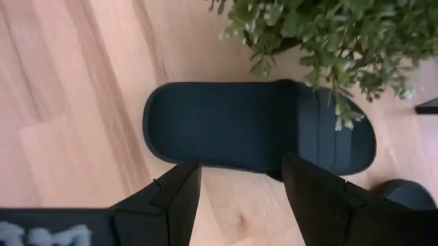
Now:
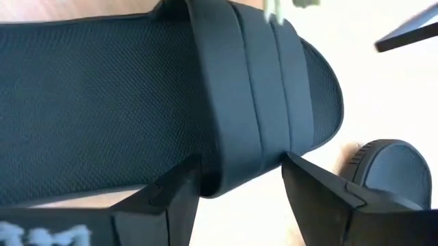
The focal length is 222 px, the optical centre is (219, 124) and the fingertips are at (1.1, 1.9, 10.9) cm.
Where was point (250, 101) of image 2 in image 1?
[314, 140]
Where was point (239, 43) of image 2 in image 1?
[314, 110]
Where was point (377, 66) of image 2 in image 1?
[413, 125]
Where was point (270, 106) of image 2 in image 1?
[324, 144]
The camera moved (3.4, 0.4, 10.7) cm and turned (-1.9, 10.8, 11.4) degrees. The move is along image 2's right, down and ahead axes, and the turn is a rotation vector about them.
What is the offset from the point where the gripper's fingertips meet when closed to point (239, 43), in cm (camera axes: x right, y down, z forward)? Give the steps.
In image 1: (314, 110)
Lens distortion: small
Corrected for the turn = (314, 110) rotated by (1.9, -10.8, -11.4) degrees = (263, 90)
Shift in y = 90 − 43 = 47 px
Pixels from centre = 90 − 124 = -34 px
Depth = (focal length × move down − pixels from centre × move ahead) / shift = (222 × 0.4 − (-34) × 10.7) / 47 = (88.8 − (-363.8)) / 47 = 452.6 / 47 = 9.6 cm
Right of the camera = (x − centre x) × depth / focal length = (239 − 219) × 9.6 / 222 = 0.9 cm
Down from the camera = (y − centre y) × depth / focal length = (43 − 124) × 9.6 / 222 = -3.5 cm
Offset = (right, down, depth) − fingertips = (0.9, -3.5, 9.6) − (1.1, 1.9, 10.9) = (-0.2, -5.4, -1.3) cm
If I closed now, would that point be between the fingertips? no
